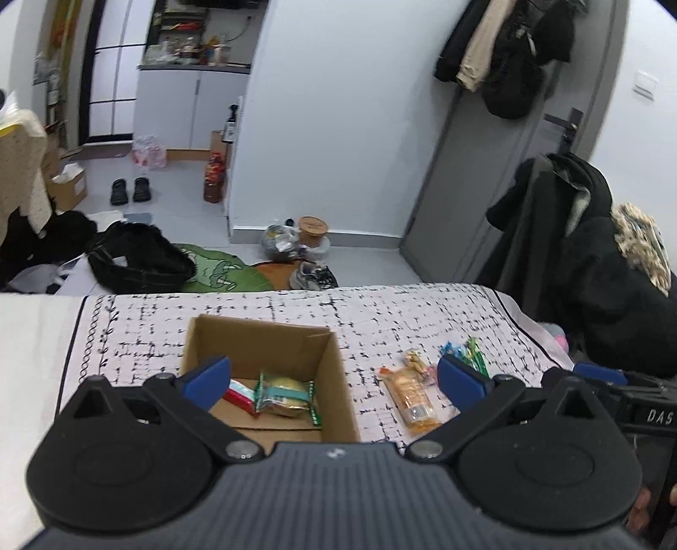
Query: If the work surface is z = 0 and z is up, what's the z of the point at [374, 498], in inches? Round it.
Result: Its height is 11 inches.
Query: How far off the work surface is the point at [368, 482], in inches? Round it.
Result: Its height is 11 inches.
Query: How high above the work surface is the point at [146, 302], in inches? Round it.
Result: Its height is 0 inches.
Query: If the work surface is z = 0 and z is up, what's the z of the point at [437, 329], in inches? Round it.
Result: Its height is 0 inches.
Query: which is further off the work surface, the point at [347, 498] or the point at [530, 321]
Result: The point at [347, 498] is higher.
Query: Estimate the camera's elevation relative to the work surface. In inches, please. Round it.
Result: It's 14 inches up.
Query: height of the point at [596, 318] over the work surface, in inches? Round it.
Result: Its height is 5 inches.
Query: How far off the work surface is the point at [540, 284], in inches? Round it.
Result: Its height is 4 inches.
